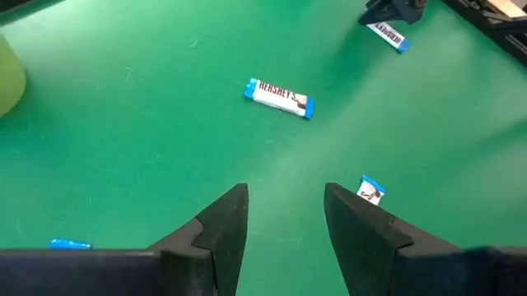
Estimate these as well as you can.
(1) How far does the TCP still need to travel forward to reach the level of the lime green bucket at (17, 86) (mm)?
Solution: About 180 mm, forward only.
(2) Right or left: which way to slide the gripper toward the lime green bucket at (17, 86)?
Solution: Left, as far as I can tell.
